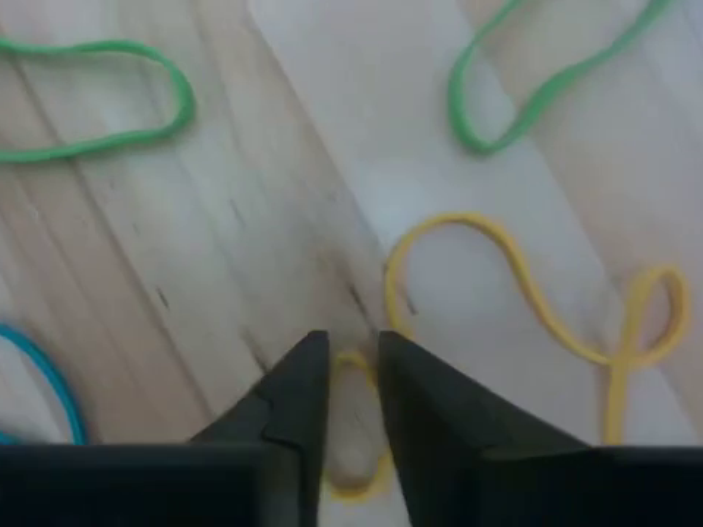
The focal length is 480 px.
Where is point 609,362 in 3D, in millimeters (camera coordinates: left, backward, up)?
(-59, -115, -23)

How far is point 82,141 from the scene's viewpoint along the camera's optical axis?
0.104 m

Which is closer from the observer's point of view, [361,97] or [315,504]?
[315,504]

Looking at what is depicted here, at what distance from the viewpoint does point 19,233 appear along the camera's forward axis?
10.2 cm

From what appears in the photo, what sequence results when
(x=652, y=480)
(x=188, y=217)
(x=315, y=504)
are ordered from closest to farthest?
(x=652, y=480), (x=315, y=504), (x=188, y=217)

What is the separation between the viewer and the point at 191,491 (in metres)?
0.035

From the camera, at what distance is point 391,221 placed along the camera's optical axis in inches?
4.34

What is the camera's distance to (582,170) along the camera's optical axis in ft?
0.376

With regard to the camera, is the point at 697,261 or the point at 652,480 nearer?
the point at 652,480

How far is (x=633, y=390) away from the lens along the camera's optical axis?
0.115 meters

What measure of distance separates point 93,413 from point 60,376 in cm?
1.1

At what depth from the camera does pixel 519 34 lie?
11.4cm

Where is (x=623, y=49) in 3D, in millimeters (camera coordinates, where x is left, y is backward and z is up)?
(-63, -116, 50)

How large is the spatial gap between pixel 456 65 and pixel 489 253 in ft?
0.145

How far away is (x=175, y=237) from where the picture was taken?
105 mm

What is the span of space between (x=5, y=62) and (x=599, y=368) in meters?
0.154

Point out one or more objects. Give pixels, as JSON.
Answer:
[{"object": "yellow band", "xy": [527, 293]}]

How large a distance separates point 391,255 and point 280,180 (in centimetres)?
3.1
